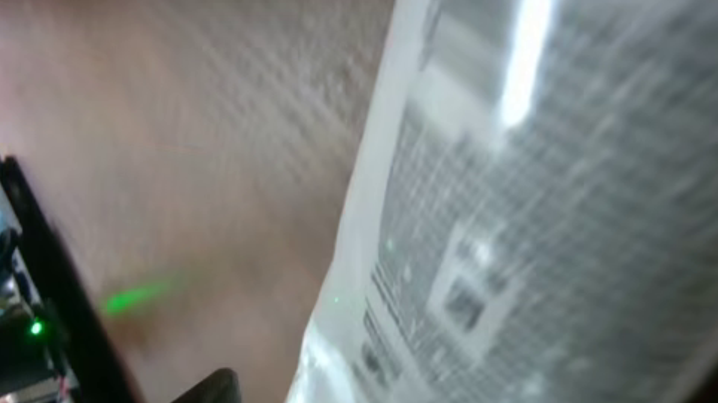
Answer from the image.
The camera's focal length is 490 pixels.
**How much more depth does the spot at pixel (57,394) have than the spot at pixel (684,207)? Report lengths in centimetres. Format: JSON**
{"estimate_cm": 35.6}

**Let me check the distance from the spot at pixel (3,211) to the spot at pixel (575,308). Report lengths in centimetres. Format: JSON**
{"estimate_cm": 55.8}

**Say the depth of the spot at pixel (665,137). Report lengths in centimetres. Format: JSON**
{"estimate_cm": 7.1}

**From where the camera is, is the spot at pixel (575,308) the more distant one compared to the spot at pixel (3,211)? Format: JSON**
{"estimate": false}

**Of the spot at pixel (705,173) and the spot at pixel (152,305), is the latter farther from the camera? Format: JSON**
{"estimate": true}

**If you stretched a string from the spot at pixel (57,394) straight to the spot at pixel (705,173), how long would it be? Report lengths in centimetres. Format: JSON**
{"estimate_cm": 50.6}

